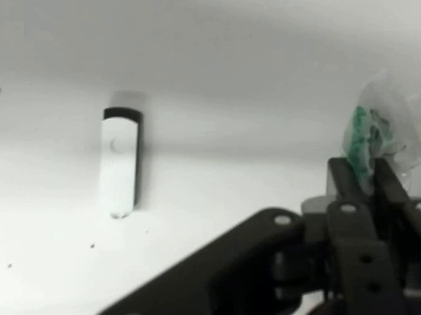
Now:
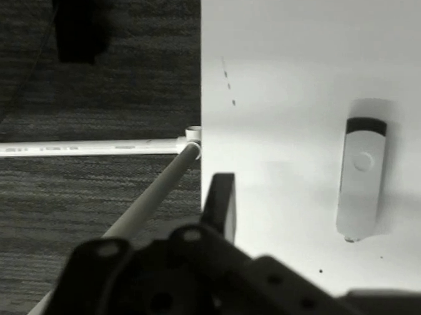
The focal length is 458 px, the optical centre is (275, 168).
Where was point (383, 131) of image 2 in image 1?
[137, 118]
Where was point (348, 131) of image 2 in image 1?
[104, 118]
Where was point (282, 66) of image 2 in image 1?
[44, 59]
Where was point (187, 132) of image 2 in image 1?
hidden
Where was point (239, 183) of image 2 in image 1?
[8, 166]
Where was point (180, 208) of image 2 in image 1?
hidden
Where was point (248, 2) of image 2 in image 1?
[9, 0]
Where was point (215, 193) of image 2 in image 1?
moved
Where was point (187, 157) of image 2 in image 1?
hidden
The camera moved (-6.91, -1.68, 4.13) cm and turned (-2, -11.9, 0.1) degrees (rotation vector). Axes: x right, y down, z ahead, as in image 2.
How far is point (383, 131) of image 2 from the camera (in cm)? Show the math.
In image 1: (137, 118)
Lens distortion: small
Without the rotation = (137, 118) rotated by (2, 11.9, -0.1) degrees = (236, 104)
Parallax in x = 236 - 383 = -147 px
Pixels from centre = 236 - 275 = -39 px
Depth = (focal length × move right - pixels from centre × move ahead) / parallax = (458 × (-6.91) - (-39) × 4.13) / (-147) = (-3164.78 - (-161.07)) / (-147) = -3003.71 / (-147) = 20.4 cm
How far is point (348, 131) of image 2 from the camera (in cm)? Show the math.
In image 1: (104, 118)
Lens distortion: small
Without the rotation = (104, 118) rotated by (2, 11.9, -0.1) degrees = (205, 105)
Parallax in x = 205 - 348 = -143 px
Pixels from centre = 205 - 275 = -70 px
Depth = (focal length × move right - pixels from centre × move ahead) / parallax = (458 × (-6.91) - (-70) × 4.13) / (-143) = (-3164.78 - (-289.1)) / (-143) = -2875.68 / (-143) = 20.1 cm
